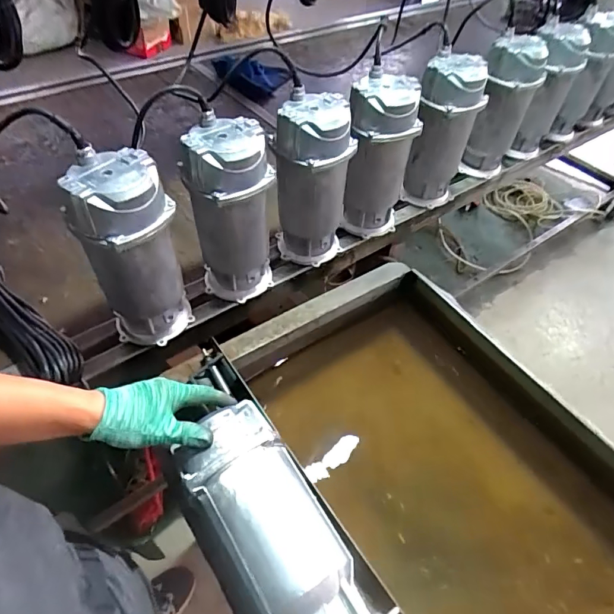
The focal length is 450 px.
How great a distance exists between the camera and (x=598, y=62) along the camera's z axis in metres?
1.066

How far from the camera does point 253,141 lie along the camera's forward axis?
25.76 inches

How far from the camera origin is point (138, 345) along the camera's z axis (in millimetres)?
761

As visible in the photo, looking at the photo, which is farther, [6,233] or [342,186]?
[6,233]

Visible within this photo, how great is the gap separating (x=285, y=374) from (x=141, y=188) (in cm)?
44.0

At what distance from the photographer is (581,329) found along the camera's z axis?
6.186 feet

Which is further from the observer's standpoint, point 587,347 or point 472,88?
point 587,347

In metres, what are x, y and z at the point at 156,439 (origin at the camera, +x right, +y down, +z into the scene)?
(-0.170, 0.149, 0.502)

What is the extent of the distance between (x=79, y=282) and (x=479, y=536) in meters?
0.901

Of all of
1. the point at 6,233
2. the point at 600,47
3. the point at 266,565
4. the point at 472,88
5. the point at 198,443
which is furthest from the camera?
the point at 600,47

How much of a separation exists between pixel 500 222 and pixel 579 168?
0.559m

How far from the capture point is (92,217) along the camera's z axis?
1.847 ft

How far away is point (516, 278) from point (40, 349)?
6.342ft

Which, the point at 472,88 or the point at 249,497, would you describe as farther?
the point at 472,88

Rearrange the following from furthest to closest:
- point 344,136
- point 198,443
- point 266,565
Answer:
point 344,136 > point 198,443 > point 266,565

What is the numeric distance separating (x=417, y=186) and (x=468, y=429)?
21.62 inches

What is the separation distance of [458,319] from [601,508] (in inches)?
15.73

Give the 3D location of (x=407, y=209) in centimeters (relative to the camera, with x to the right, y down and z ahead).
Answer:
(23.6, -22.9, 104.5)

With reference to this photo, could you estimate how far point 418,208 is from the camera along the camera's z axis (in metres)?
1.035

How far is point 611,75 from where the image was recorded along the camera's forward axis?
1.193 metres

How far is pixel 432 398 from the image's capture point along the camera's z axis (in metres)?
0.882

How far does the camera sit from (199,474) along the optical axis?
505mm

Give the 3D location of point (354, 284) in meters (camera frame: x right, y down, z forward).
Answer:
(0.093, -0.044, 0.877)
